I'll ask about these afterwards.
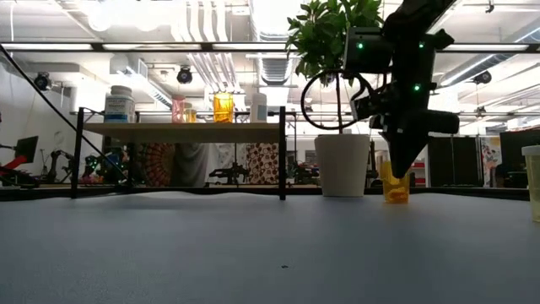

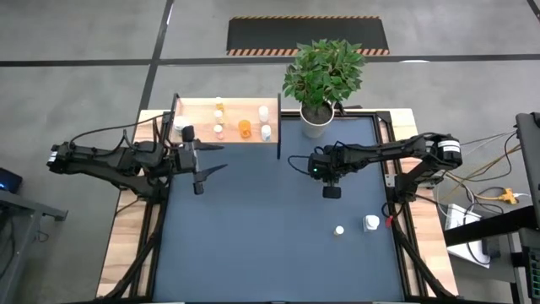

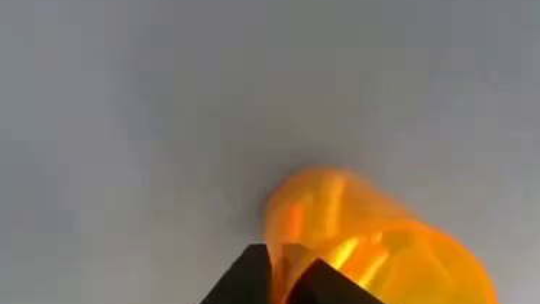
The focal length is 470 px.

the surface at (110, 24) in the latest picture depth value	138 millimeters
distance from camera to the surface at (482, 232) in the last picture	187 millimeters
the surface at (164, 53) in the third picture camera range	144 millimeters
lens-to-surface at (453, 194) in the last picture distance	181 millimeters
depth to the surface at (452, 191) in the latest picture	180 millimeters
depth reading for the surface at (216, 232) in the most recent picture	157 millimeters
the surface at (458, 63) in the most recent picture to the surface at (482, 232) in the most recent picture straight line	67 millimeters
